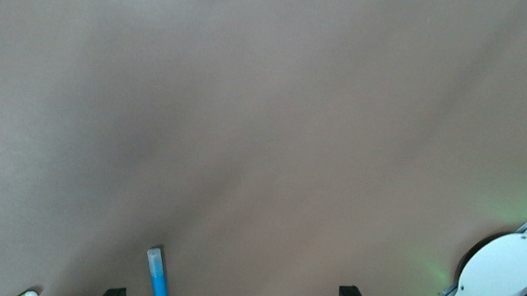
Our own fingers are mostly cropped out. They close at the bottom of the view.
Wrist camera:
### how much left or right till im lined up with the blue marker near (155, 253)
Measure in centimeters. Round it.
11 centimeters left

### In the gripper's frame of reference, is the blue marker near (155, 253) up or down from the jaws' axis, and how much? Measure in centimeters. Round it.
8 centimeters down

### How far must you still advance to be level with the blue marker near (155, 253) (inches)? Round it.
approx. 10 inches

